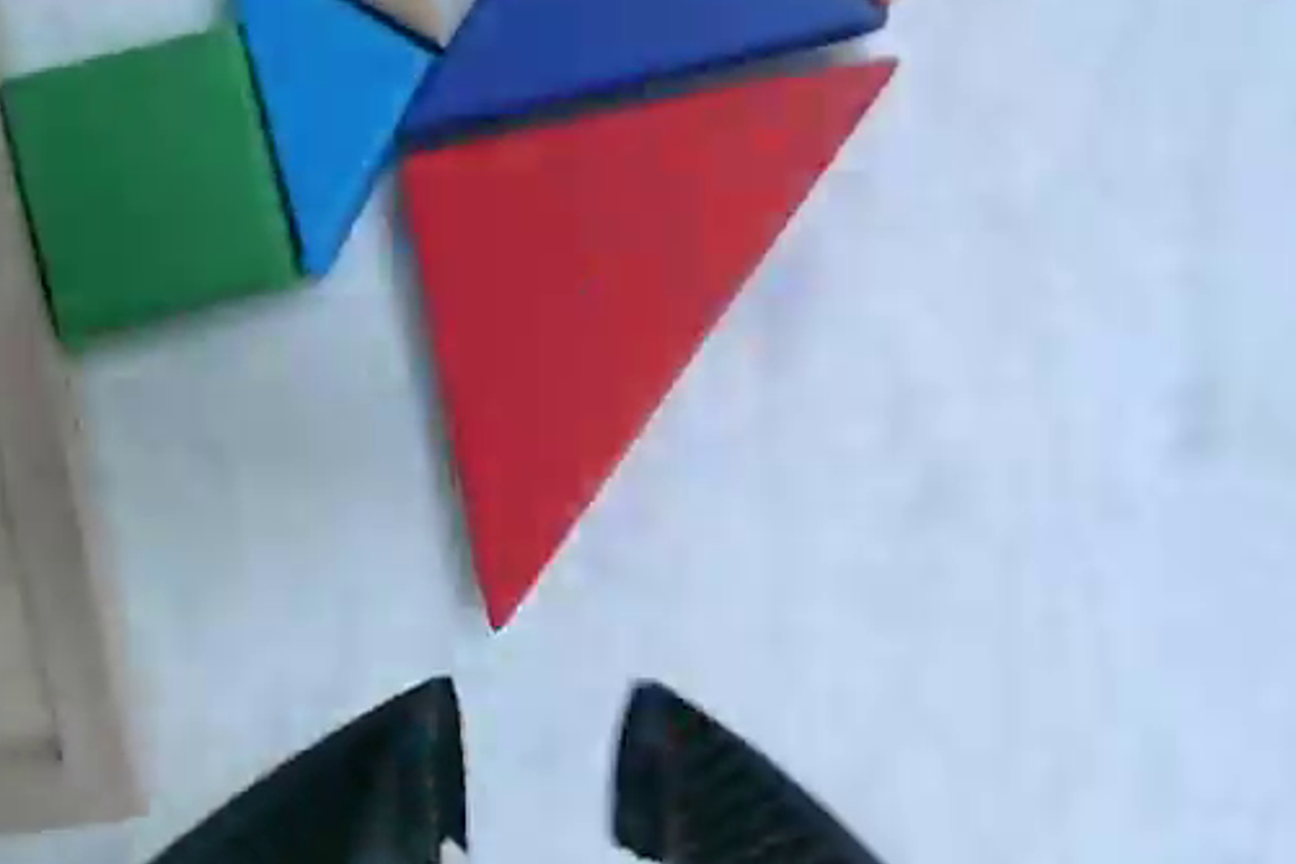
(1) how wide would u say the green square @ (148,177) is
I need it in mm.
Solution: Approximately 36mm.
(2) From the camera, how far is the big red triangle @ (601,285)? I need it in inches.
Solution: Approximately 6.7in.
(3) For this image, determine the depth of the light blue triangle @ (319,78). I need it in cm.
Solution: Approximately 16.8cm.
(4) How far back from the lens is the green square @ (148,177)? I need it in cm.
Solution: Approximately 16.9cm.
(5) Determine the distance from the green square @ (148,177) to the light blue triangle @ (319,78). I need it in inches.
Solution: Approximately 1.1in.
